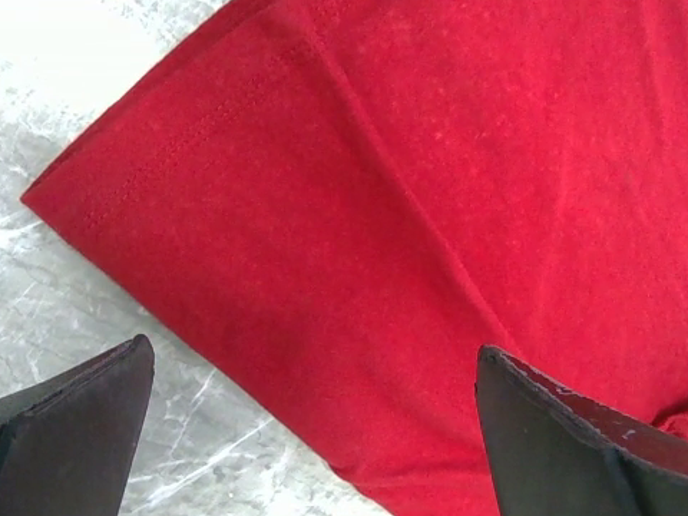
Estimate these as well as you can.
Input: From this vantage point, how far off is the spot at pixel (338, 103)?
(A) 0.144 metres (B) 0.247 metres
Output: B
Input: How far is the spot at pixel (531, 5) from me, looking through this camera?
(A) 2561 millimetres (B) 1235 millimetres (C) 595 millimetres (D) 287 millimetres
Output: D
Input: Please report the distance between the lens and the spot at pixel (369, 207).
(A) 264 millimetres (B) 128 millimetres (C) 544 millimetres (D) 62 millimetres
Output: A
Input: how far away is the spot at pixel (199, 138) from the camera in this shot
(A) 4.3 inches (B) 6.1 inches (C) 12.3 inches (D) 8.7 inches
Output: D
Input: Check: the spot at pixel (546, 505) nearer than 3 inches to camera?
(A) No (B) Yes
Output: A
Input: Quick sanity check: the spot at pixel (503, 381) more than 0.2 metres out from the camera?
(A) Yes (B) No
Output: B
